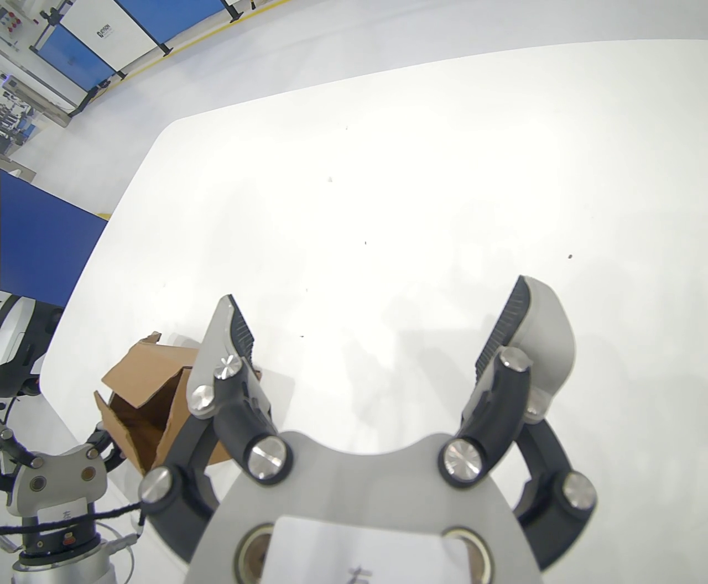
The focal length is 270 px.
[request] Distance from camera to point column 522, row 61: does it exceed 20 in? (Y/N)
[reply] N.
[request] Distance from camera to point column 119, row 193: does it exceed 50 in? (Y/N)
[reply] Y.
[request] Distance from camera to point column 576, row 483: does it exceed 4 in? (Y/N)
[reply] N.
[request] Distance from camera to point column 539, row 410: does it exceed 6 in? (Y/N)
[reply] N.
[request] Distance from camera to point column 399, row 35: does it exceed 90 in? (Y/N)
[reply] N.
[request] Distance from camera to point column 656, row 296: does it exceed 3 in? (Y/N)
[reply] Y.
